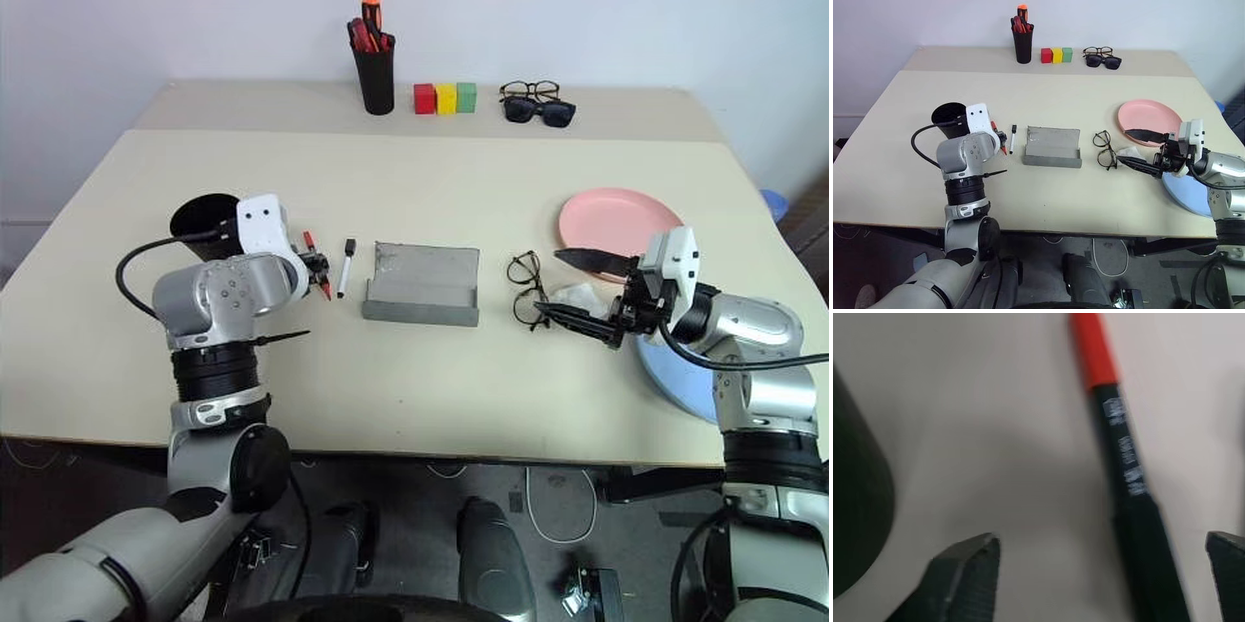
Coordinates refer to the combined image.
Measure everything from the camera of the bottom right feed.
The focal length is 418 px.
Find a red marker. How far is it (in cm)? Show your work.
Position in the image: (1136, 520)
Edges: (1115, 536), (1162, 524)
Size in the image = √((1162 - 1115)² + (536 - 524)²) = 49 px
Actual size ≈ 1.4 cm
Distance = focal length · actual size / size in the image = 418 · 1.4 / 49 = 11.9 cm
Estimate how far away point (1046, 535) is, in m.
0.12
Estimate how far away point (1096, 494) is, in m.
0.12
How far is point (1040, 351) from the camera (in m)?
0.13
